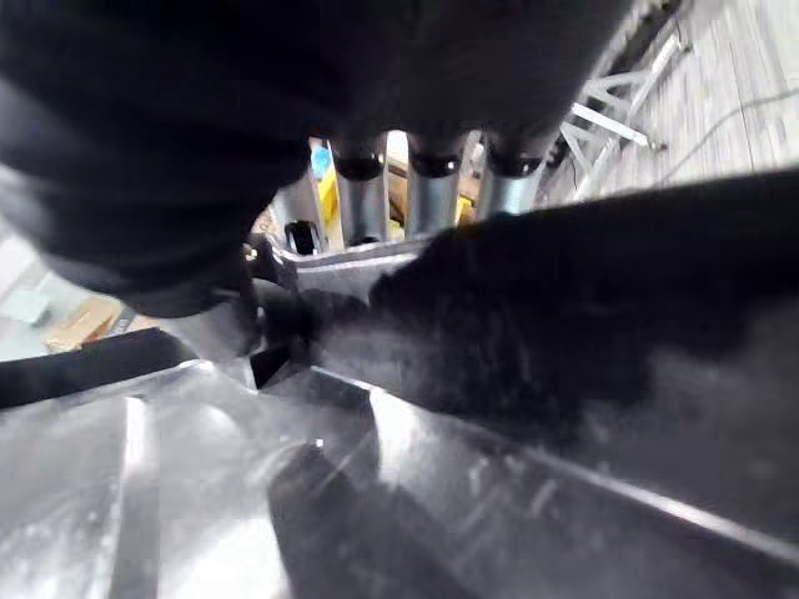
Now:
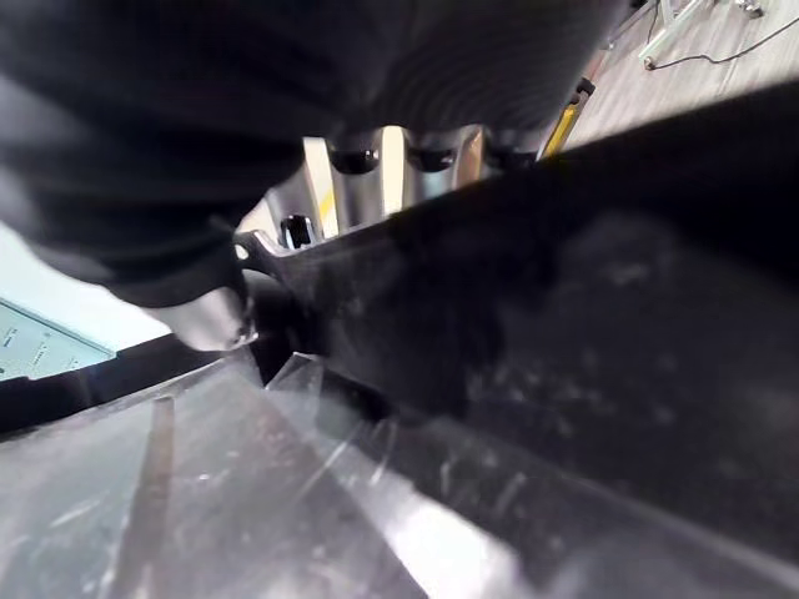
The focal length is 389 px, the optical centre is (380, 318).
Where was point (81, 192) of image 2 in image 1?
on the gripper
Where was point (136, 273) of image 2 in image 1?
on the gripper
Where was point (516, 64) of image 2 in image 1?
on the gripper
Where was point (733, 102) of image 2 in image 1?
on the gripper
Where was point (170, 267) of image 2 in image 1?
on the gripper
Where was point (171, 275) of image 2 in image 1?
on the gripper
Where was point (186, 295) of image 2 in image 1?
on the gripper
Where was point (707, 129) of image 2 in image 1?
on the gripper
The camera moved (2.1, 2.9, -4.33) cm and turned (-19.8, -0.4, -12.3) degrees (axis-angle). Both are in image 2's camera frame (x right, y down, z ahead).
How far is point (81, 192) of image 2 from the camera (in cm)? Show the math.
Same point in image 1: it moves with the camera, so can't triangulate
Estimated depth ≈ 5.3 cm
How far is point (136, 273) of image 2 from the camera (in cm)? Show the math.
Same point in image 1: it moves with the camera, so can't triangulate
Estimated depth ≈ 7.1 cm
